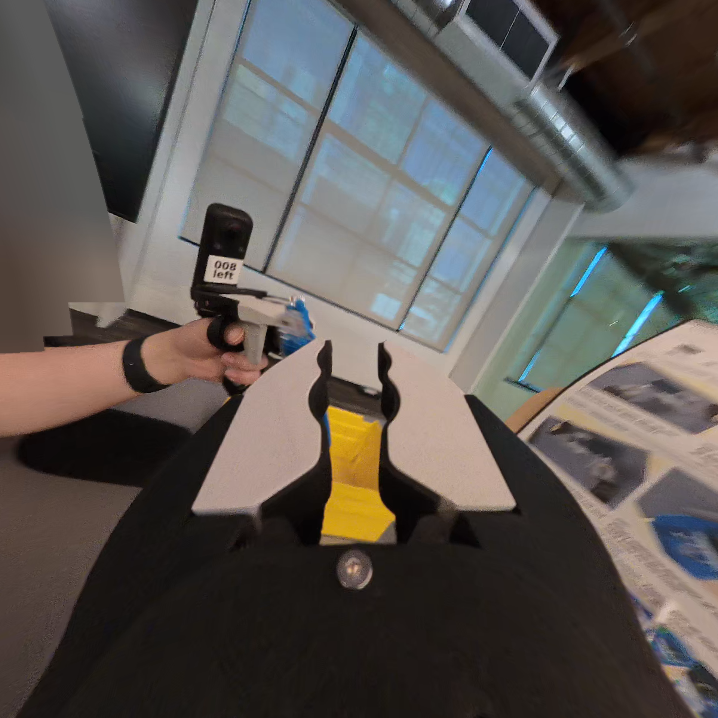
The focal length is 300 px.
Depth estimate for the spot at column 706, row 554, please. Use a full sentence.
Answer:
Looking through the camera, the spot at column 706, row 554 is about 26.9 cm away.
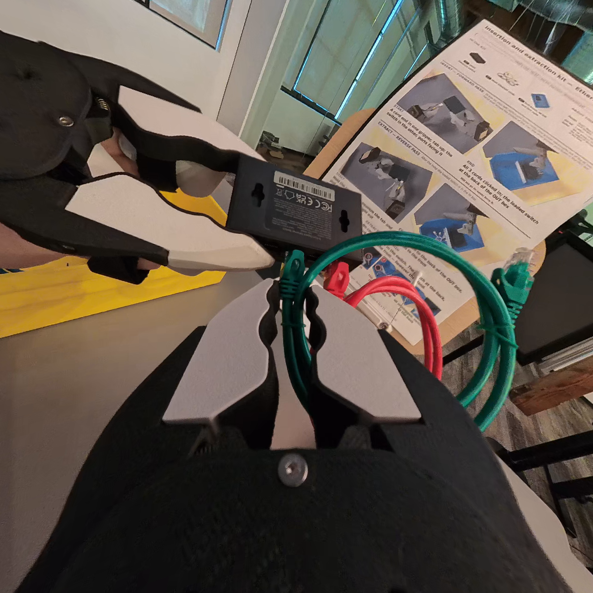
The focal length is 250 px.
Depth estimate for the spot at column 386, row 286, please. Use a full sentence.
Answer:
Looking through the camera, the spot at column 386, row 286 is about 15.4 cm away.
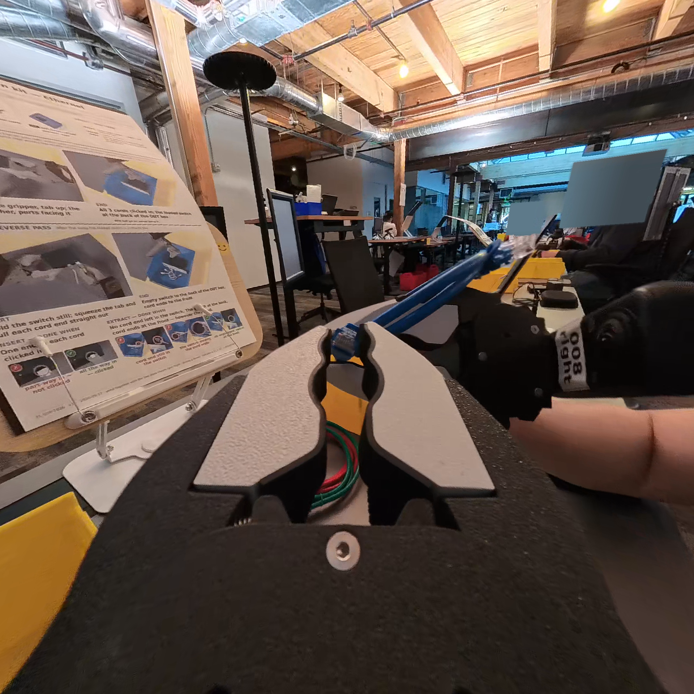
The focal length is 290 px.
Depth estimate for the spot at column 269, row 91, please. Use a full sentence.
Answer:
Looking through the camera, the spot at column 269, row 91 is about 363.8 cm away.
